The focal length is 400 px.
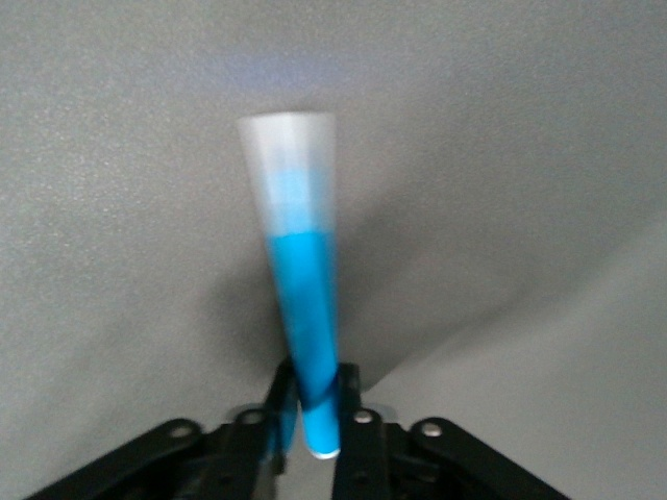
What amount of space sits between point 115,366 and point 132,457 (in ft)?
0.180

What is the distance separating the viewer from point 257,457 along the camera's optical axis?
0.093m

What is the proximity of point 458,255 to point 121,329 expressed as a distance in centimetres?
12.3

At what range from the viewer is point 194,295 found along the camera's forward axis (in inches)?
5.46

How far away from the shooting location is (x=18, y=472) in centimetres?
15.6

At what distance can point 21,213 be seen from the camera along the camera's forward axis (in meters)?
0.120

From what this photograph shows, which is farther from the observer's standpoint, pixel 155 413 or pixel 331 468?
pixel 331 468

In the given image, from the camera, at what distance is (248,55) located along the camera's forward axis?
114 mm

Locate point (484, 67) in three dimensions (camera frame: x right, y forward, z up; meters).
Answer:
(0.046, 0.124, 0.057)

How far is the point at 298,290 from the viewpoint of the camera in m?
0.133

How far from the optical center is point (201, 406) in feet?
0.515

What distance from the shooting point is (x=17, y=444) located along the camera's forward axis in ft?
0.495

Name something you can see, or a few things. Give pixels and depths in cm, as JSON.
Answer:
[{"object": "blue marker", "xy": [304, 302], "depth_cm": 13.4}]

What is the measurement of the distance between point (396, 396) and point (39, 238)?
0.467 feet

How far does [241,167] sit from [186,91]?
0.026 metres

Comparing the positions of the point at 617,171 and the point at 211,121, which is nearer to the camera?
the point at 211,121

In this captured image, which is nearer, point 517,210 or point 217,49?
point 217,49

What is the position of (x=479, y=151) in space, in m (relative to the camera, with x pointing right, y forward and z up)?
(0.048, 0.135, 0.034)
